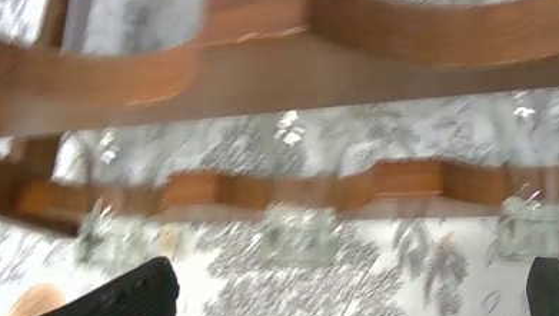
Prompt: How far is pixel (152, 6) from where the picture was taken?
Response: 369 mm

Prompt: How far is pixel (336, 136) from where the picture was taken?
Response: 273 mm

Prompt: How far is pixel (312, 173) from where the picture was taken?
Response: 264 mm

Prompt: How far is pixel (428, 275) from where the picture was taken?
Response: 249 mm

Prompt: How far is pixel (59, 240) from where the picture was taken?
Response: 357 mm

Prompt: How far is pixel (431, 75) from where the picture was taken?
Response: 135 mm

